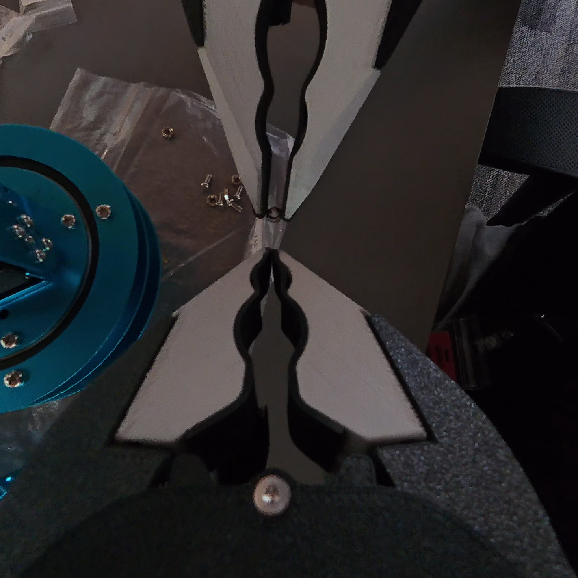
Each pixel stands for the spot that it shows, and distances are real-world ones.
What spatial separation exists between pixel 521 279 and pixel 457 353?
0.09 meters

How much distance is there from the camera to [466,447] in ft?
0.21

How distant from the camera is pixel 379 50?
10.9 centimetres

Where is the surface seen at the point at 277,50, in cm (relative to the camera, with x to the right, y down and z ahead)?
(-0.9, -17.4, 23.5)

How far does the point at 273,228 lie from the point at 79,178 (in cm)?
11.0

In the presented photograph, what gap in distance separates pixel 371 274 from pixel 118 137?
193mm

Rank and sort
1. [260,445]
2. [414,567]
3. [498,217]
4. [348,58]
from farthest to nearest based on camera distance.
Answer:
[498,217] → [260,445] → [348,58] → [414,567]

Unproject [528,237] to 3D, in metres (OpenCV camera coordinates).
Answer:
(0.230, -0.051, 0.324)

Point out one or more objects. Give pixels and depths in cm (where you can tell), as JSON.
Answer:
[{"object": "small clear bag", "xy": [273, 234]}, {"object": "plastic sheet", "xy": [123, 129], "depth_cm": 21.8}, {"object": "table", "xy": [393, 188], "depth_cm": 22.0}]

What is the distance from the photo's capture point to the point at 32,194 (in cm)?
13.1

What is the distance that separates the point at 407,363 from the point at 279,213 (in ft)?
0.30

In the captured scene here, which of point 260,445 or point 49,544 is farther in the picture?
point 260,445

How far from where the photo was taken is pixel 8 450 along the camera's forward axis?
18.0 cm

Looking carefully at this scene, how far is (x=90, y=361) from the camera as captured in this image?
0.13m

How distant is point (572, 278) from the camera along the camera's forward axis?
0.25 meters

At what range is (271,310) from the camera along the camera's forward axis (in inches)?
7.98

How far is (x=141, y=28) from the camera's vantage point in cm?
23.3

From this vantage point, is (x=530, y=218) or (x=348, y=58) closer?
(x=348, y=58)
